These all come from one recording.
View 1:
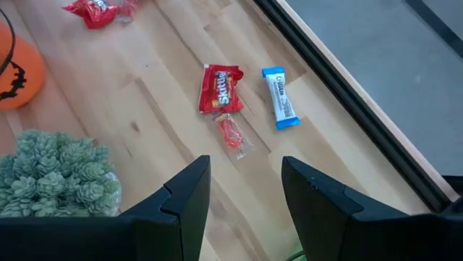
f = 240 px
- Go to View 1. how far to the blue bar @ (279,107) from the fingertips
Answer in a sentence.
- It measures 24.4 cm.
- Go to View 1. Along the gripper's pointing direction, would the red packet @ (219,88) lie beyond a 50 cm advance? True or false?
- False
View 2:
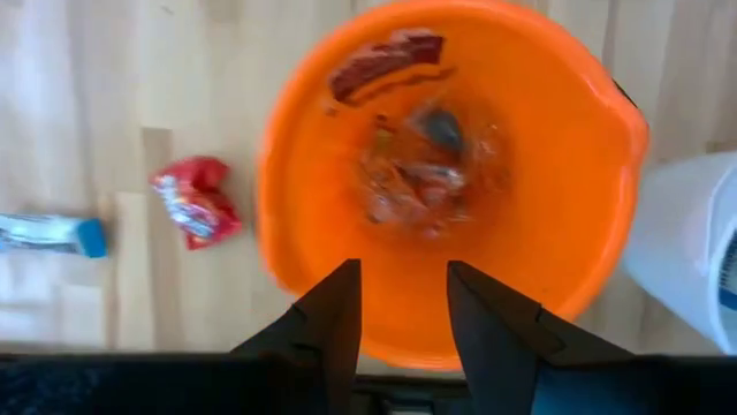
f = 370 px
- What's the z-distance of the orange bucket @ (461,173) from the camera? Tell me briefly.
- Maybe 25.7 cm.
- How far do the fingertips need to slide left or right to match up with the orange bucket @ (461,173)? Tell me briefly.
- Estimate: 5.1 cm right.
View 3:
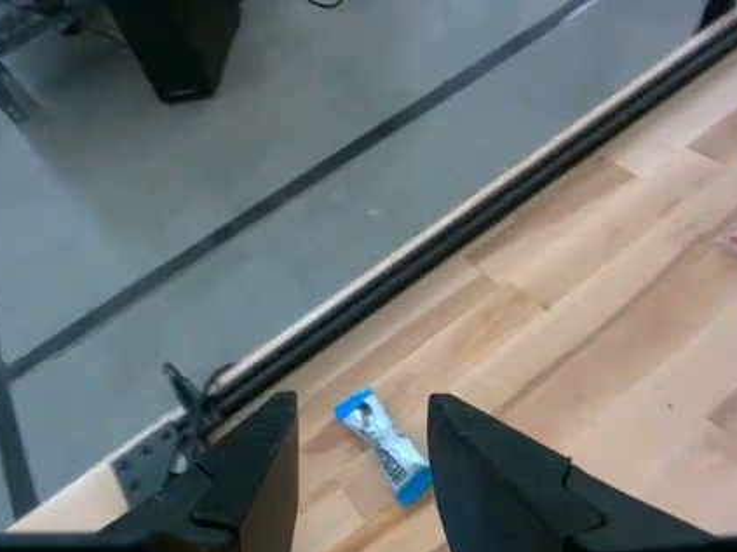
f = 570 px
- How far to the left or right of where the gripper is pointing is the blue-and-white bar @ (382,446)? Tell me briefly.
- Something like 4.0 cm right.
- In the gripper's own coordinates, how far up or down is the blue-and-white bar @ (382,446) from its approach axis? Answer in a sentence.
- I'd say 17.4 cm down.
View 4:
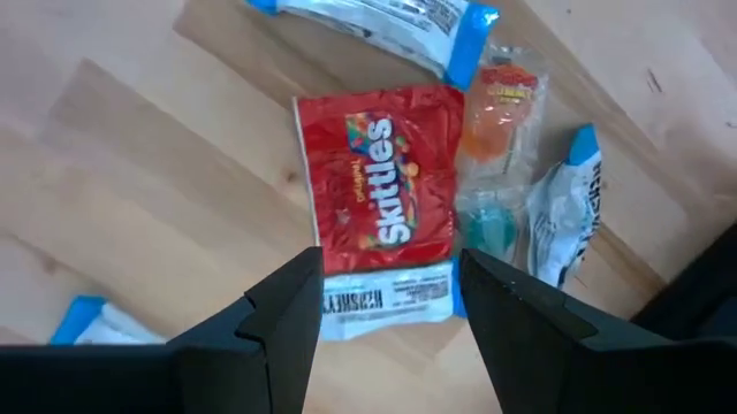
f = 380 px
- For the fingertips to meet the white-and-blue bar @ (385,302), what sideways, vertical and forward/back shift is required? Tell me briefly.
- About 0.1 cm left, 5.4 cm down and 6.1 cm forward.
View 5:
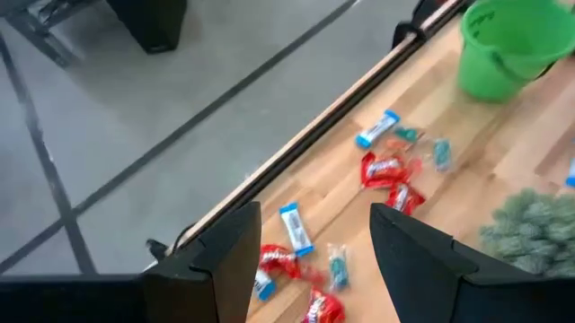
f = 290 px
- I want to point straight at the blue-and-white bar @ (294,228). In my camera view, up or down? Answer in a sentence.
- Head down to aim at the blue-and-white bar @ (294,228).
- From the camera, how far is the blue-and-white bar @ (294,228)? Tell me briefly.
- Close to 49.9 cm.
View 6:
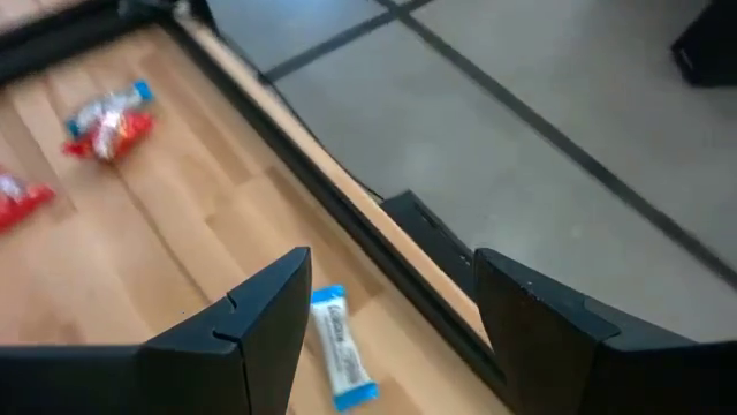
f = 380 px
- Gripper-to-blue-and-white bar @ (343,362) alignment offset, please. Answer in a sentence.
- Shift 2.9 cm left and 16.3 cm down.
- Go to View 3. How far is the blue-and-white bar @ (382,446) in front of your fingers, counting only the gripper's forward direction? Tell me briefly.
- Roughly 26.1 cm.
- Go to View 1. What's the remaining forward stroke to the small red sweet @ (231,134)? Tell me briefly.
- Close to 22.8 cm.
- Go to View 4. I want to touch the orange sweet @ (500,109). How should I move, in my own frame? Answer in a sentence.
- Go 4.8 cm right, 3.7 cm up and 7.4 cm forward.
